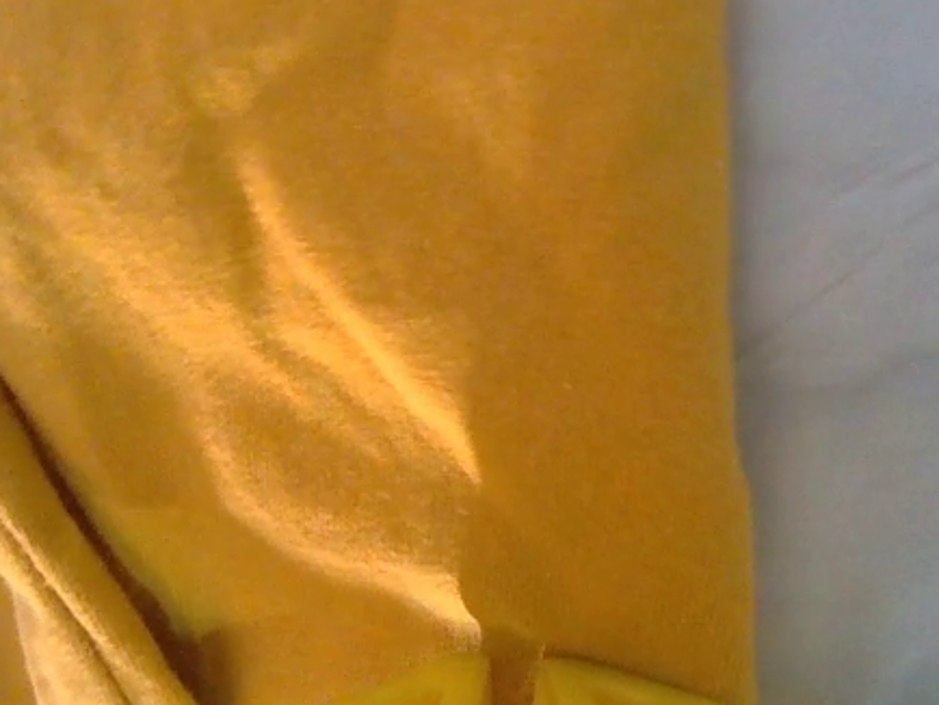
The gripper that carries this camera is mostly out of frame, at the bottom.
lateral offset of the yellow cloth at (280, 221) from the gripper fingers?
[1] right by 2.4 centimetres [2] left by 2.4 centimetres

[2]

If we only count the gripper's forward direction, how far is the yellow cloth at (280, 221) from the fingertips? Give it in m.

0.014 metres

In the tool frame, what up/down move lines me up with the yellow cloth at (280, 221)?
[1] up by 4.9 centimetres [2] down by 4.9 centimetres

[1]

